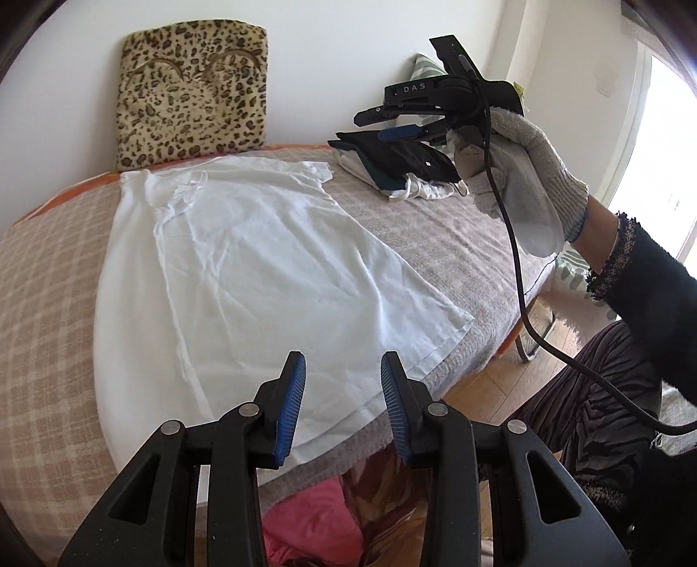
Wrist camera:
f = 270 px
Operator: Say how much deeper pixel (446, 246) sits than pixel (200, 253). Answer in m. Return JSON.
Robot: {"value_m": 0.122}
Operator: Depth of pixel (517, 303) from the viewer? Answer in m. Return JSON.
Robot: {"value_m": 0.322}
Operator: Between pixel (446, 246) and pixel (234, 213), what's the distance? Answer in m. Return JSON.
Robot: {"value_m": 0.300}
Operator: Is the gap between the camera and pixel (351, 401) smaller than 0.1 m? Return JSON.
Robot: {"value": false}
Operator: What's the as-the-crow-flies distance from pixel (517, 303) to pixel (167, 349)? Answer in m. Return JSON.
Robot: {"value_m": 0.412}
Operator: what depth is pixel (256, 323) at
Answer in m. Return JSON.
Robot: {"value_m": 0.206}
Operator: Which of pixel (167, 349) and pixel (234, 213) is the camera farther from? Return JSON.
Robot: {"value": "pixel (234, 213)"}
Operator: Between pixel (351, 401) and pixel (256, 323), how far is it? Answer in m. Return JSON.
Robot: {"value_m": 0.095}
